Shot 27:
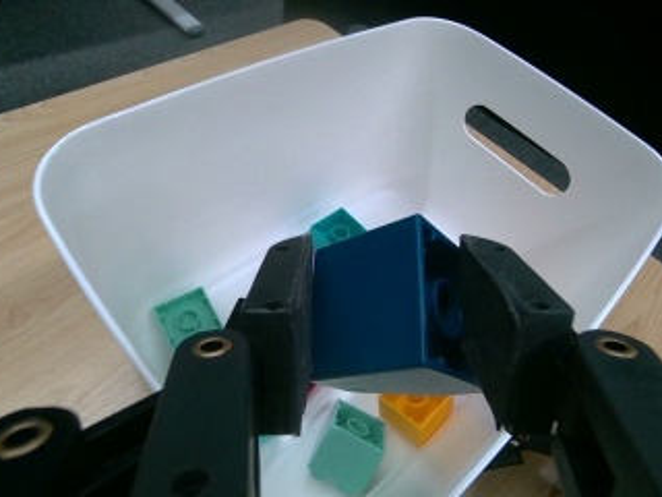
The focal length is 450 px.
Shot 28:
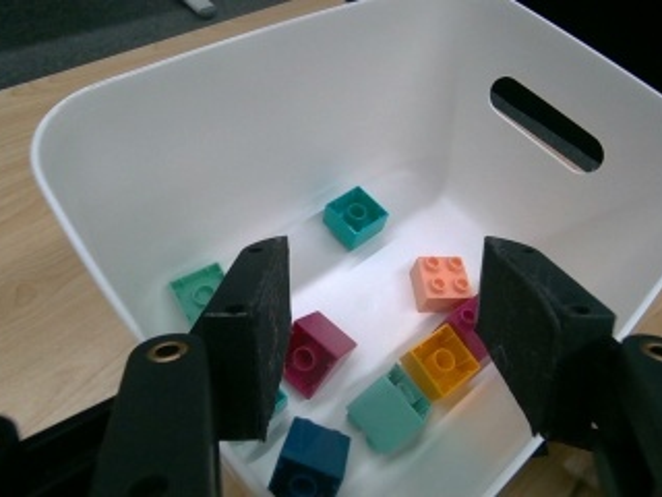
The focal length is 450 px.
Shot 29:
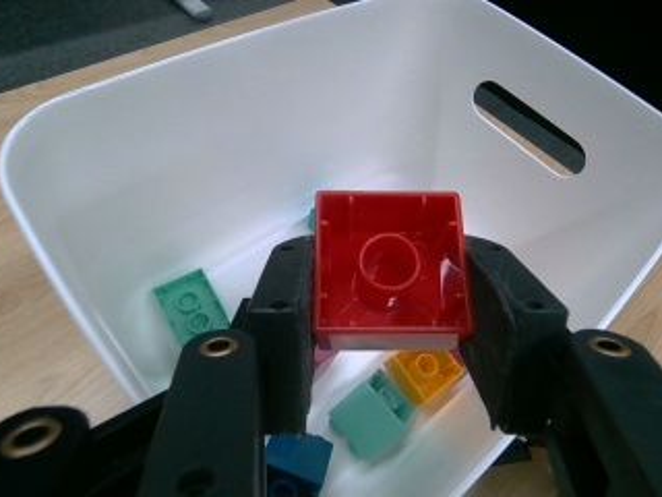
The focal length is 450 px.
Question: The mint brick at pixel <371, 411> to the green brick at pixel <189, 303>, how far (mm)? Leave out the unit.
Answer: 115

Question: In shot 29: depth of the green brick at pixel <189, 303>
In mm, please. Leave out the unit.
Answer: 252

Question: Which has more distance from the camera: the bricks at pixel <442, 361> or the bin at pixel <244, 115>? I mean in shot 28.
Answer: bricks

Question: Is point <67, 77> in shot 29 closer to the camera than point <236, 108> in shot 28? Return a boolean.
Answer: False

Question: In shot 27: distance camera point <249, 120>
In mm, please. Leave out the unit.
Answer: 234

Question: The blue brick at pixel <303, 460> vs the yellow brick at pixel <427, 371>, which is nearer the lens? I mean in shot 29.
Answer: blue brick

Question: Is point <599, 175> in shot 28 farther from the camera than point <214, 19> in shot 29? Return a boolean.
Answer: False

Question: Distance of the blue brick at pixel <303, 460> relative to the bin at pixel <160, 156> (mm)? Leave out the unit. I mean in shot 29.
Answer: 157

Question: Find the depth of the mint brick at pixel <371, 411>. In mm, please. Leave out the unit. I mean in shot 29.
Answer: 235

